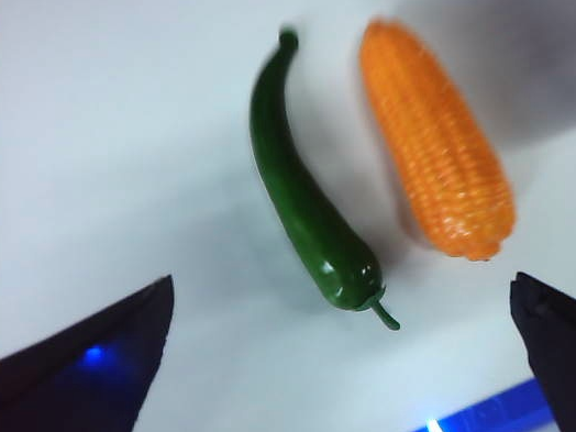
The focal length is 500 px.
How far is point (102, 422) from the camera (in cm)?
9.8
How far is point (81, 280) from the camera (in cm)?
26.9
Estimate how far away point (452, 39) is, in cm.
29.5
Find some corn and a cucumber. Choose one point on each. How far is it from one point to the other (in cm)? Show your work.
Corn: at (435, 141), depth ≈ 22.3 cm
Cucumber: at (305, 191), depth ≈ 23.9 cm
Gap across the image ≈ 6.4 cm
Depth gap = 23.9 − 22.3 = 1.6 cm
Total distance = √(gap across the image² + depth gap²) = √(6.4² + 1.6²) = 6.6 cm
